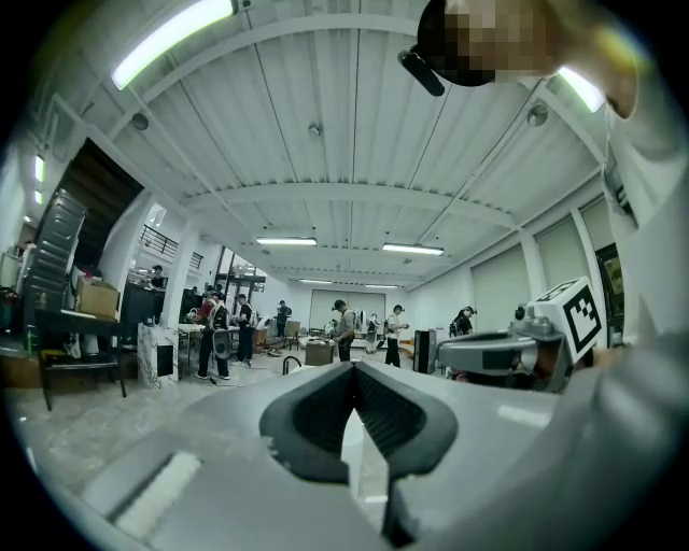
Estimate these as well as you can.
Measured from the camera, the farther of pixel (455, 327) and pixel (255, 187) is pixel (455, 327).
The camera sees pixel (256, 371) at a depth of 2.76 m.
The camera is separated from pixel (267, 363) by 3.42 m.
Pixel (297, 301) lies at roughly 5.10 m from the camera.
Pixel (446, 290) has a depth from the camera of 4.01 m.
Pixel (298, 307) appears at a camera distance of 5.07 m.
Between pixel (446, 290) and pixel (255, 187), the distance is 4.73 m.
